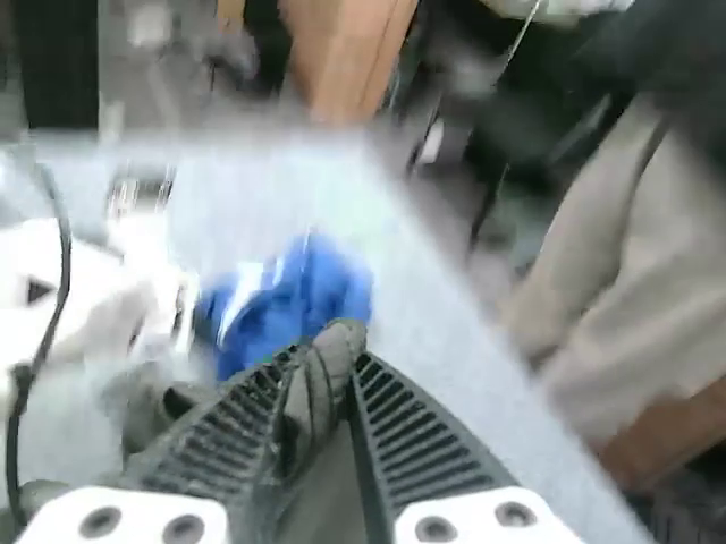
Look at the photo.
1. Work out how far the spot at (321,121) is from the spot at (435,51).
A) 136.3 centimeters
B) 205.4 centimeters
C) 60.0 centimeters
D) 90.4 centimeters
C
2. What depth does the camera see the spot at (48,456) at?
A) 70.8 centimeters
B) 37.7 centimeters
B
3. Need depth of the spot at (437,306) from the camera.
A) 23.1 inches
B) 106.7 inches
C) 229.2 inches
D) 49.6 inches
A
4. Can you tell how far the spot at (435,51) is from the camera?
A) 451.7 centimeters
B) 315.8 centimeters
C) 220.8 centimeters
C
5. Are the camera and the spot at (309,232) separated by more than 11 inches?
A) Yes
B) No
A
